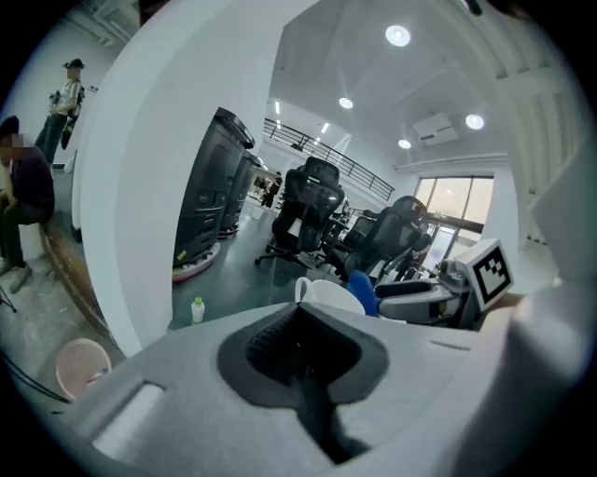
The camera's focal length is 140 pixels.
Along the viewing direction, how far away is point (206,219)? 80.7 cm
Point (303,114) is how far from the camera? 470.6 cm
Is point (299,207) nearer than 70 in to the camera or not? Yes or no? yes
